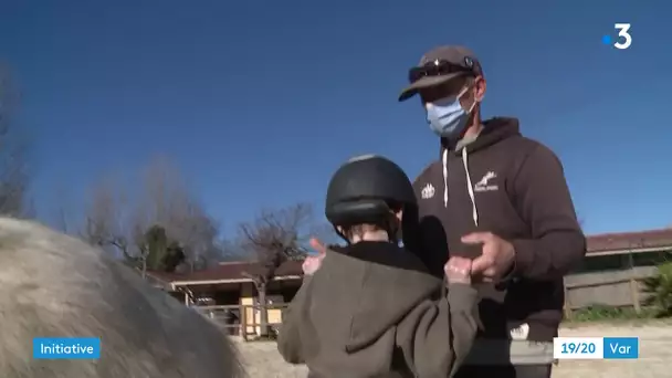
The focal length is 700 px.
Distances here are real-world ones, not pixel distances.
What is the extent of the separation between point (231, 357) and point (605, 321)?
18500 millimetres

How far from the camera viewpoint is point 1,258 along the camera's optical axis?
4.73ft

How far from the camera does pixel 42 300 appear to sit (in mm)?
1381

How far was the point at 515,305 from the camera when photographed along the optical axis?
6.50 feet

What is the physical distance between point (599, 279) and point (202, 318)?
23.7m

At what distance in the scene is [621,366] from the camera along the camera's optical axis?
9.73 metres

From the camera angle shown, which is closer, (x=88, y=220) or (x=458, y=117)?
(x=458, y=117)

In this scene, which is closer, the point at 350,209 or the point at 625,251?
the point at 350,209

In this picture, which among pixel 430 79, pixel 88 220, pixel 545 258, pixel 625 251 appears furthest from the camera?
pixel 88 220

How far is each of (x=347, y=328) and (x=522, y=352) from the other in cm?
51

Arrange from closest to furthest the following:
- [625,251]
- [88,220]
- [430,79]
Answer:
[430,79]
[625,251]
[88,220]

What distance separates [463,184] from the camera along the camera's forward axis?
2121mm

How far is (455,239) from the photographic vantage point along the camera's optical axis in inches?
83.0

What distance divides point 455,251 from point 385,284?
1.23 feet

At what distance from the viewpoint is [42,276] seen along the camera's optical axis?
1.42 meters

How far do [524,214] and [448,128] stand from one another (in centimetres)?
37

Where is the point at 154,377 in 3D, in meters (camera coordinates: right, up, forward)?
(-0.39, -0.40, 1.48)

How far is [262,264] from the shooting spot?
87.8ft

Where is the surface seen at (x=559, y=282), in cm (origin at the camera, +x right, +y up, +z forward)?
(64, -27, 199)

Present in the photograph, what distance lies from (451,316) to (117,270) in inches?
32.4

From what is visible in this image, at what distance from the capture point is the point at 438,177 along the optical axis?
2234mm

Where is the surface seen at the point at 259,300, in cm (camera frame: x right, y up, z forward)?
(-283, -409, 2564)

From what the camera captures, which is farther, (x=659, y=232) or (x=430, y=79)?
(x=659, y=232)
